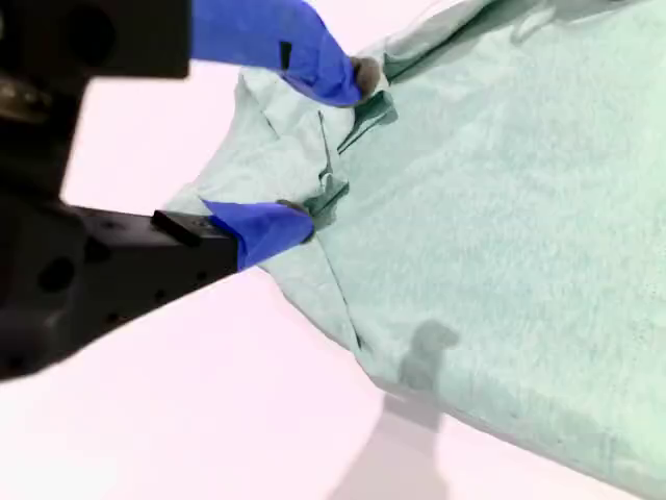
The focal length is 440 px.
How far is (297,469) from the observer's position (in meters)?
0.180

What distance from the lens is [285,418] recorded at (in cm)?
19.5

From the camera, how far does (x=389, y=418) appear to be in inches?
6.62

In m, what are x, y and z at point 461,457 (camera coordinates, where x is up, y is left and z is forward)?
(-0.077, -0.034, 0.147)

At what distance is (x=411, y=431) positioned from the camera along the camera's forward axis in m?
0.161

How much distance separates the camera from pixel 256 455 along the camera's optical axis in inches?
7.63

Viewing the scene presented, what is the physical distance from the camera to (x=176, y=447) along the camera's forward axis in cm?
22.3

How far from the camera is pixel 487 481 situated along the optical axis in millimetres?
140

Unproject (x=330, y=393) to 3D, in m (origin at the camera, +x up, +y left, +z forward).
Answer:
(-0.070, 0.011, 0.188)

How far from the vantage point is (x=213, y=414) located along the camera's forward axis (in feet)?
0.724

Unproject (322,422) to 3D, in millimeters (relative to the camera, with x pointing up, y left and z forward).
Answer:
(-81, 14, 183)

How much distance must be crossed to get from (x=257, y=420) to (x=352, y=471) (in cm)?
5.7

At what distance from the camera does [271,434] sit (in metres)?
0.195
